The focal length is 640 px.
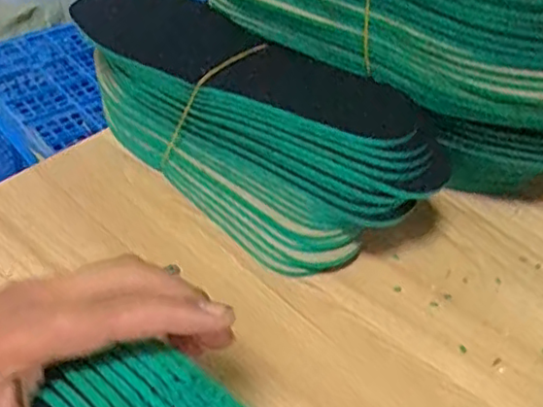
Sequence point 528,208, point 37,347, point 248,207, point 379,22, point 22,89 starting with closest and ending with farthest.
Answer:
point 37,347 → point 379,22 → point 248,207 → point 528,208 → point 22,89

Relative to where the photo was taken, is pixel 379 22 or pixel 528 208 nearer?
pixel 379 22

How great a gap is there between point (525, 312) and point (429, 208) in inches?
3.78

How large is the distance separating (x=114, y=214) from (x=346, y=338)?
180mm

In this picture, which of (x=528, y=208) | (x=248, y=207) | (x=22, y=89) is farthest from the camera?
(x=22, y=89)

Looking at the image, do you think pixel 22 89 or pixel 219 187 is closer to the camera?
pixel 219 187

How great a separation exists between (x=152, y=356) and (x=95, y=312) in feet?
0.105

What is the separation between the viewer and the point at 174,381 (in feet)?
0.782

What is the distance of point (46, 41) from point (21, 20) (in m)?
0.303

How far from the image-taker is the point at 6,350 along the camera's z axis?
0.228 m

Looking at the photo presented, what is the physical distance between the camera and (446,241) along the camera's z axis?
43.0 centimetres

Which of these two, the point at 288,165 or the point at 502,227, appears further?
the point at 502,227

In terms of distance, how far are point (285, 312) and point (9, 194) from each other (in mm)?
212

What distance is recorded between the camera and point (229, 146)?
40.6cm

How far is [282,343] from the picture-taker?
0.364m

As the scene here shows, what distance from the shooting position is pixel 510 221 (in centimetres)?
45.2

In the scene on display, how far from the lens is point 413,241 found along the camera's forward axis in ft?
1.404

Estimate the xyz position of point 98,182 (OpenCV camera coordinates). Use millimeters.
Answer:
(-124, -15, 454)

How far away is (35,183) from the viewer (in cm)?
45.3

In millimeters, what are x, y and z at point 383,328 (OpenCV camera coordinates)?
(66, 74, 379)

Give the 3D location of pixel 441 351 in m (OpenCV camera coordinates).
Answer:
(0.097, 0.085, 0.367)

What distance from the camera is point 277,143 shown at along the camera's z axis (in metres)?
0.387

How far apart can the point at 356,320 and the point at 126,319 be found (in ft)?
0.610
